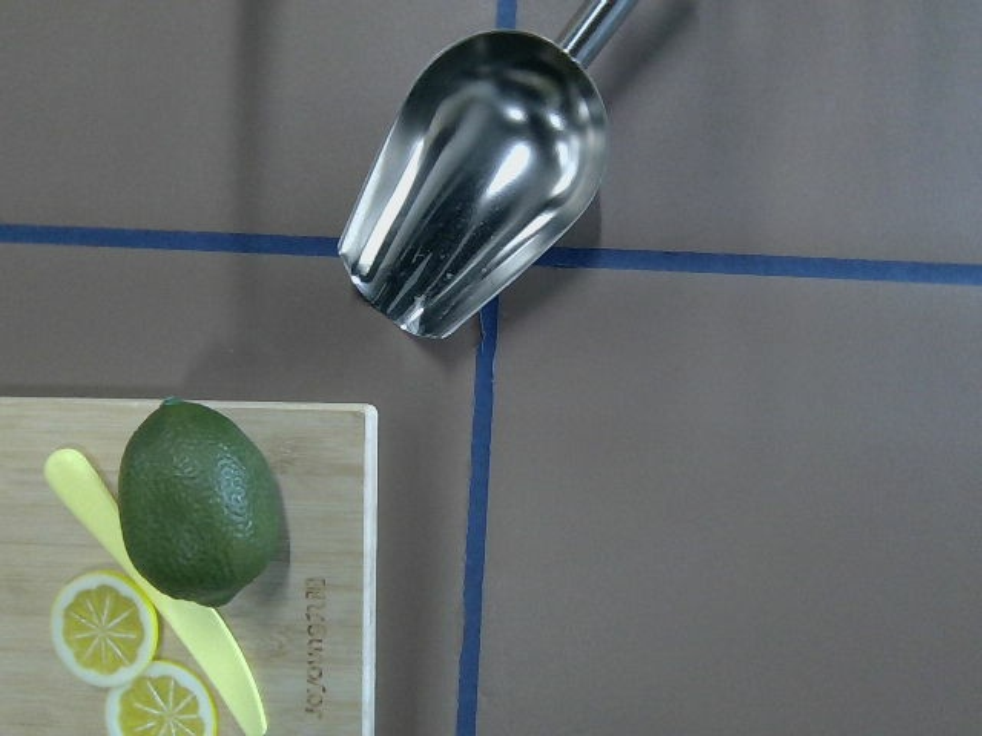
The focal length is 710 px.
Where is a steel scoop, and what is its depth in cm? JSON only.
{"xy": [482, 177], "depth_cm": 33.7}
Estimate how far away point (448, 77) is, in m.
0.324
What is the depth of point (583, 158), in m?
0.323
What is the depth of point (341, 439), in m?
0.353
